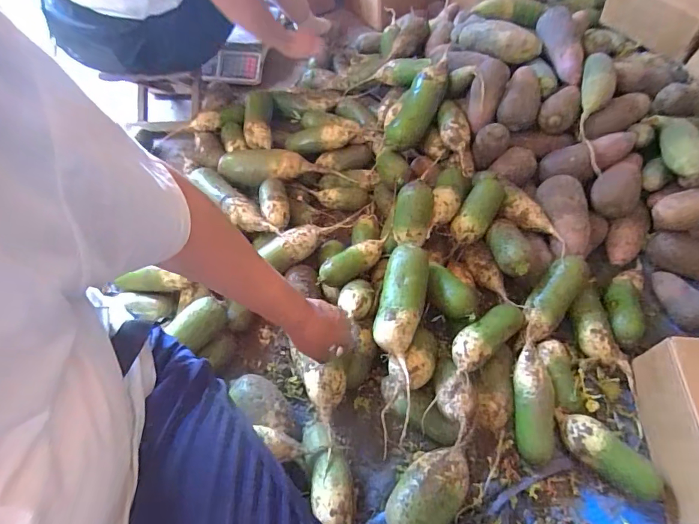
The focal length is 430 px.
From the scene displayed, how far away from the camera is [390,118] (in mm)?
962

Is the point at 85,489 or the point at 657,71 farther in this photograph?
the point at 657,71

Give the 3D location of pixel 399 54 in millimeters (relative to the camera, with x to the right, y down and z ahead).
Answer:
(126, -520, 1074)

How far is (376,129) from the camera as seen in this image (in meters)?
1.01

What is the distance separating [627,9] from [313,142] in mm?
835

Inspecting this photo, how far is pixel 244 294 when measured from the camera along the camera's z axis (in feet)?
1.39

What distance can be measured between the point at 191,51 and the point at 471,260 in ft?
2.42

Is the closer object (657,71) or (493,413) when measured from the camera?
(493,413)

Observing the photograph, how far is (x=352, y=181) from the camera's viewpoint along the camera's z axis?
3.160 ft

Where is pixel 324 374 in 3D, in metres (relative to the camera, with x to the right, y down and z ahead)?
(-0.037, 0.167, 0.636)

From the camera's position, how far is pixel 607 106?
0.83 meters

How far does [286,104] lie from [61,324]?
1030 mm

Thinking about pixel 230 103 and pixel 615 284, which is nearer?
pixel 615 284

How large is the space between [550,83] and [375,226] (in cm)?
46.8

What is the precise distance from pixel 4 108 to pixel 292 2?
122.1 centimetres

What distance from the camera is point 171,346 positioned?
0.42m

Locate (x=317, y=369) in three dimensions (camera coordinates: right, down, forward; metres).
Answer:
(-0.047, 0.160, 0.637)

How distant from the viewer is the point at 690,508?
0.54 meters

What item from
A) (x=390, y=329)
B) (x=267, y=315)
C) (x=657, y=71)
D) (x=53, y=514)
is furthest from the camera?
(x=657, y=71)

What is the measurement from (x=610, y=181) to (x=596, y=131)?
128 millimetres

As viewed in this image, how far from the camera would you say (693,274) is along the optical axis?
775mm

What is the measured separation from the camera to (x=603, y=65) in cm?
86.4

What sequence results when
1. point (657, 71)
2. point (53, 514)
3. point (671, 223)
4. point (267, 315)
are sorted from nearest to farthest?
point (53, 514) < point (267, 315) < point (671, 223) < point (657, 71)
